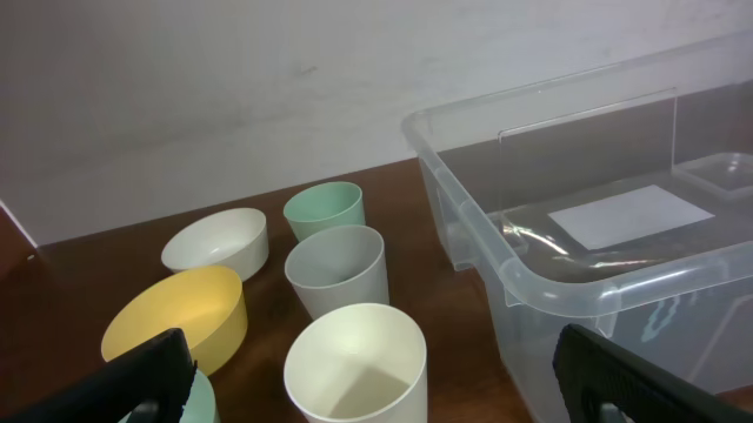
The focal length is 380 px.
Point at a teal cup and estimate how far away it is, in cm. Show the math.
Pixel: (325, 206)
Edges: (287, 218), (361, 199)
Size in the image = sqrt((361 - 287)^2 + (218 - 199)^2) = 76 px
True size: about 7.5 cm
Depth = focal length * true size / size in the image = 380 * 7.5 / 76 = 37.5 cm
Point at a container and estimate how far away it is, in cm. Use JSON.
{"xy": [586, 166], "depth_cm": 41.6}
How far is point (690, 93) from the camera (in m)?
0.390
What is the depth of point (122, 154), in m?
0.583
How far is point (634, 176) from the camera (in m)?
0.431
